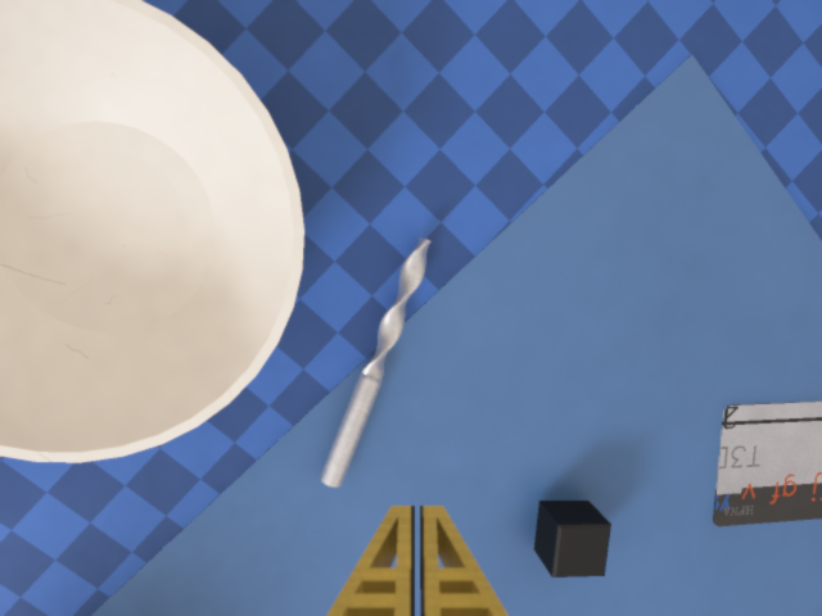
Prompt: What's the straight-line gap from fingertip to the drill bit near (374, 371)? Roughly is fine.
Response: 0.10 metres

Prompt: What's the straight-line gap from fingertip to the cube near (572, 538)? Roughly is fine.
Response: 0.13 metres

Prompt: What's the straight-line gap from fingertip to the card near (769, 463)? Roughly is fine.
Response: 0.20 metres

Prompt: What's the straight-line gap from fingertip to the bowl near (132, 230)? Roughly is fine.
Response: 0.14 metres

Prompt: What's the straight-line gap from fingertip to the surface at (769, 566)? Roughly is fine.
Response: 0.23 metres

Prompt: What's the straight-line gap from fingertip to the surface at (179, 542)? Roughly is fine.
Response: 0.14 metres

